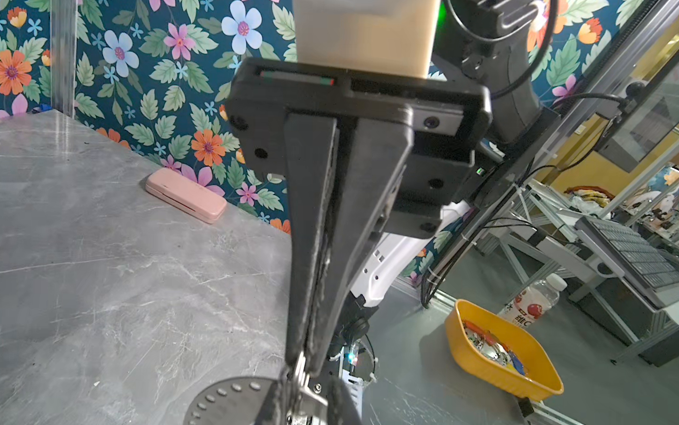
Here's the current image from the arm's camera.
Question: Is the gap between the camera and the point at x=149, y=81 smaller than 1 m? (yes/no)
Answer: Yes

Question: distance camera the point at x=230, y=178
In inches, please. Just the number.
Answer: 30.8

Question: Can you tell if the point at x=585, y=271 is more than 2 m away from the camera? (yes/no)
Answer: No

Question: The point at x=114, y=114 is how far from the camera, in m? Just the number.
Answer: 0.730

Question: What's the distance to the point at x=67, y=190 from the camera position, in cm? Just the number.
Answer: 52.7

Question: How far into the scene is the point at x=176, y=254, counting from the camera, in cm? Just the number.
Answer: 54.3

